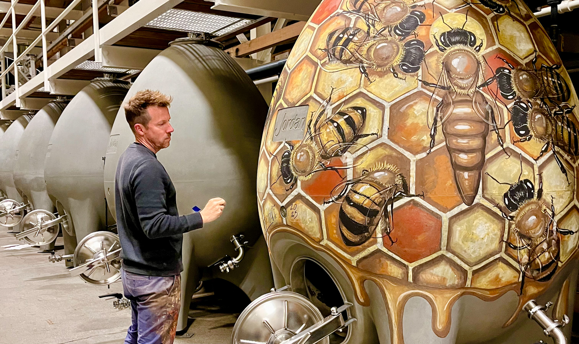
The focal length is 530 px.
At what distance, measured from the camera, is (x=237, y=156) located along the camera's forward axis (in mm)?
3750

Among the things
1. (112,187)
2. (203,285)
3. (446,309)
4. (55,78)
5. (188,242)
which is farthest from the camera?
(55,78)

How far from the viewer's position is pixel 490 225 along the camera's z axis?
2.08 metres

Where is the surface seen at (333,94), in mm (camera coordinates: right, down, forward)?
(196, -346, 2357)

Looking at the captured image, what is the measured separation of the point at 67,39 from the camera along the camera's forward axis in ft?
26.5

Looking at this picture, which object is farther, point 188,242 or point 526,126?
point 188,242

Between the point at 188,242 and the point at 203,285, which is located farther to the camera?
the point at 203,285

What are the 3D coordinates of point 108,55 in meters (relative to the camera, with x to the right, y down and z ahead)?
(-1.78, -1.15, 5.19)

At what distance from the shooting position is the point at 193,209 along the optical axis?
103 inches

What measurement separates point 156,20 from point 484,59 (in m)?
2.82

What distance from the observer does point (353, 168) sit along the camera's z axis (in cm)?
222

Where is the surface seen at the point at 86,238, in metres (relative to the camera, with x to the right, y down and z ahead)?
(-1.76, 0.58, 4.55)

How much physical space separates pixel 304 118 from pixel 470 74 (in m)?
0.75

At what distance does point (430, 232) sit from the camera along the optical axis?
2.09m

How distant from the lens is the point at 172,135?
12.4ft

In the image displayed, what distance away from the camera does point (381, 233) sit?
2.16m

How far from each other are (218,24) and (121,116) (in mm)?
1177

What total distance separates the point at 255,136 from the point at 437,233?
2.04m

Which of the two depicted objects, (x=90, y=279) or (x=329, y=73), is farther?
(x=90, y=279)

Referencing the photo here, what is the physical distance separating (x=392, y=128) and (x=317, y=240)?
1.98 feet

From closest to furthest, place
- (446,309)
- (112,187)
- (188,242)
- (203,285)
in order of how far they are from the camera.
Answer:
1. (446,309)
2. (188,242)
3. (112,187)
4. (203,285)

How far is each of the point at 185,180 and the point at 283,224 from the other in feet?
4.58

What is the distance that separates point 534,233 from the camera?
2.16 m
